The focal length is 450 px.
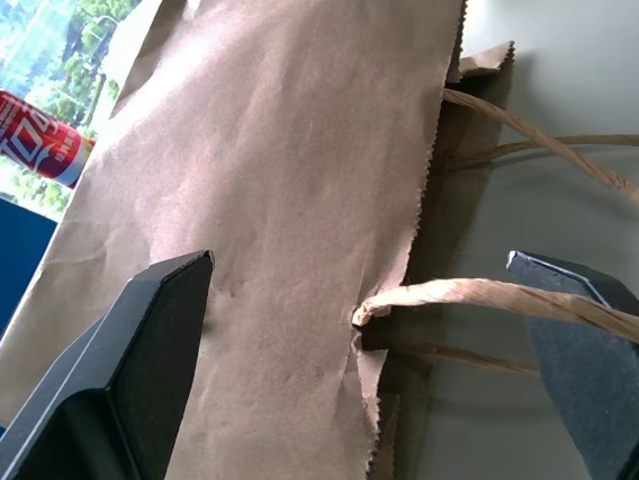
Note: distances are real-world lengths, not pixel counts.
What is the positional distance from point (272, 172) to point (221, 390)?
67 mm

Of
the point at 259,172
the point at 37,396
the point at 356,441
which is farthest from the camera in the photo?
the point at 259,172

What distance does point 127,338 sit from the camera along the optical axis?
6.6 cm

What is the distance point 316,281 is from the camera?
0.132m

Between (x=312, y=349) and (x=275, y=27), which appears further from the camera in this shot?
(x=275, y=27)

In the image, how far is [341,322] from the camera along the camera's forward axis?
122 mm

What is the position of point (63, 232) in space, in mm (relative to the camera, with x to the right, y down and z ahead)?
(-101, -3, 176)

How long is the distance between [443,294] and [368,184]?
0.206ft

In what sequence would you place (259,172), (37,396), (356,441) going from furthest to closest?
(259,172) → (356,441) → (37,396)

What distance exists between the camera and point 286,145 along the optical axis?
0.470ft

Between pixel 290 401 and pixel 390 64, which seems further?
pixel 390 64

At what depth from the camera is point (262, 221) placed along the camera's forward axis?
0.453 feet

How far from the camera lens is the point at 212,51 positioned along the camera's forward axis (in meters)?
0.178

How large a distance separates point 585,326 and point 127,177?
0.165m

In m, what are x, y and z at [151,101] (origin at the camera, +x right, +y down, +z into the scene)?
(-0.071, -0.058, 0.189)

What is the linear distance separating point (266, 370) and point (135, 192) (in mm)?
93

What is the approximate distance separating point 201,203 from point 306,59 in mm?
62

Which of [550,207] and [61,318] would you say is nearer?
[550,207]

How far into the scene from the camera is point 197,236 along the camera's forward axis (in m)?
0.145

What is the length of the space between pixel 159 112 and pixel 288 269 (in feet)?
0.311

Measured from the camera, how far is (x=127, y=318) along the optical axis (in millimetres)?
71

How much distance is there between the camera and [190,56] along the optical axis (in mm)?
186

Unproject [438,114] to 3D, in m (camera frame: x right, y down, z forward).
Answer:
(0.037, -0.039, 0.137)
